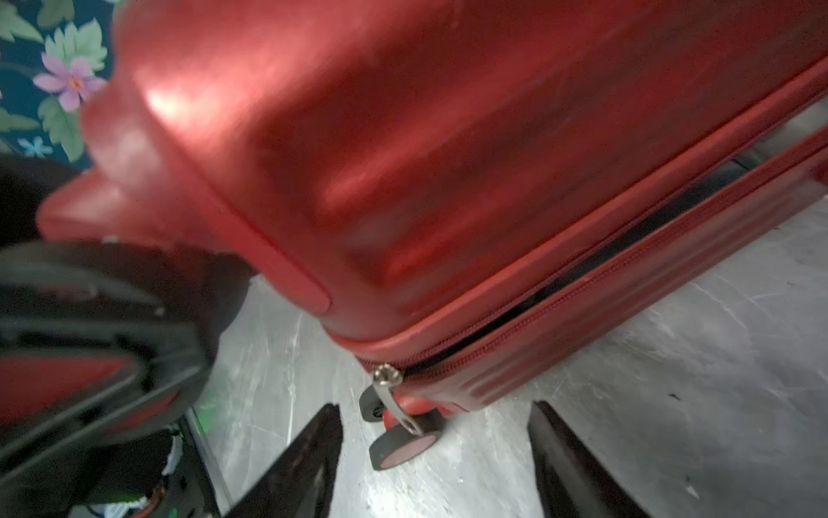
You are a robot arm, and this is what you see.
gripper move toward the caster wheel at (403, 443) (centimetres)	left by 1.8 / down by 11.2 / forward by 5.9
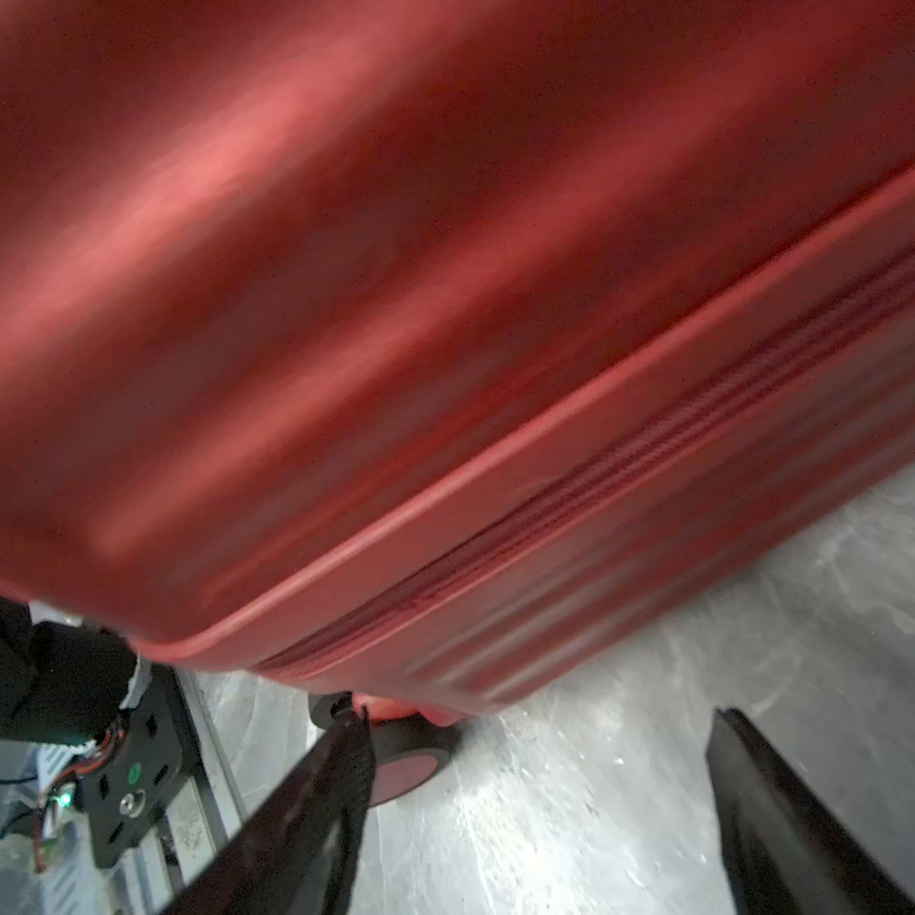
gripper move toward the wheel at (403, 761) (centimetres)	left by 5.2 / down by 11.8 / forward by 7.2
